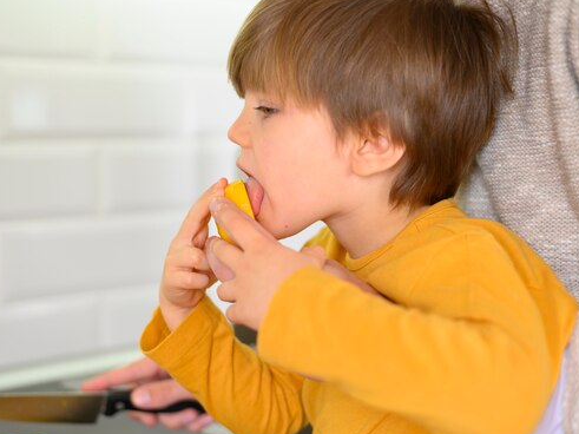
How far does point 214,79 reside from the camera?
58.6 inches

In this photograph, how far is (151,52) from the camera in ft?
4.62

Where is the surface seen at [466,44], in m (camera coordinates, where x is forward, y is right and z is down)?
(0.89, 0.16, -0.16)

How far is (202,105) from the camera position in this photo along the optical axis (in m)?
1.48

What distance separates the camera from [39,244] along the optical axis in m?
1.33

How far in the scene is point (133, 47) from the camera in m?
1.39

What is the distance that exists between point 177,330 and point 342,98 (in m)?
0.30

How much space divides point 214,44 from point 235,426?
657mm

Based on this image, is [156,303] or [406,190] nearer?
[406,190]

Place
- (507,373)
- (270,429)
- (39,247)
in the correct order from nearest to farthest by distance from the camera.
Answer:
(507,373), (270,429), (39,247)

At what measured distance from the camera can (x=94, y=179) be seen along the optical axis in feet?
4.51

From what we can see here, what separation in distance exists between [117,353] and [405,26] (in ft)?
2.54

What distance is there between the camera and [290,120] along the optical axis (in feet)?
2.89

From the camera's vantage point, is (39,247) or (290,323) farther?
(39,247)

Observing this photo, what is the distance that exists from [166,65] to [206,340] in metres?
0.56

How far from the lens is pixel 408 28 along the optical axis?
860 mm

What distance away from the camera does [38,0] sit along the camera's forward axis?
4.23ft

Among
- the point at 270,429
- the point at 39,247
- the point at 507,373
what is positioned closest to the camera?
the point at 507,373

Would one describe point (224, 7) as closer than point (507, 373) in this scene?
No

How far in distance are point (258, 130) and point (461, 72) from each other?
0.63 ft

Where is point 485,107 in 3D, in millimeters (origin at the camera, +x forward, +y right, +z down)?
(904, 181, -101)

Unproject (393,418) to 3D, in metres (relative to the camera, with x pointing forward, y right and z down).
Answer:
(0.86, 0.09, 0.18)

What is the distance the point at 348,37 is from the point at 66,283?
0.68 m
